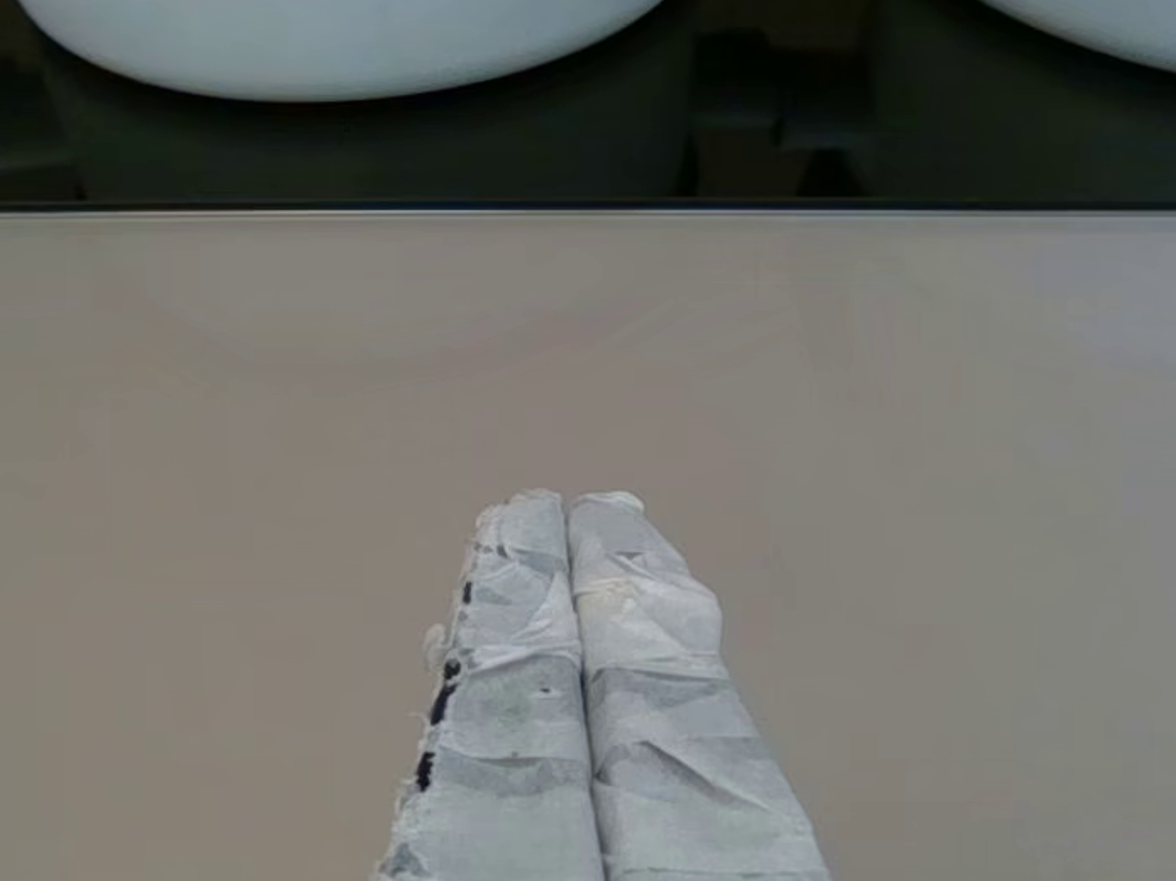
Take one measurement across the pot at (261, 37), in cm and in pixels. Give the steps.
Actual span ≈ 22.2 cm
Opposite edges: (53, 37), (604, 37)
Span in the image = 604 - 53 = 551 px
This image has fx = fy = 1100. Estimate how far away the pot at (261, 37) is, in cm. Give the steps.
Distance = focal length · actual span / span in the image = 1100 · 22.2 / 551 = 44.3 cm
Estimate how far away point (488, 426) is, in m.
0.324
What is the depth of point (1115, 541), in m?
0.285
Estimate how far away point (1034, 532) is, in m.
0.288
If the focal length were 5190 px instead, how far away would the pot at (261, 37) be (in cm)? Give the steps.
Distance = focal length · actual span / span in the image = 5190 · 22.2 / 551 = 209.1 cm
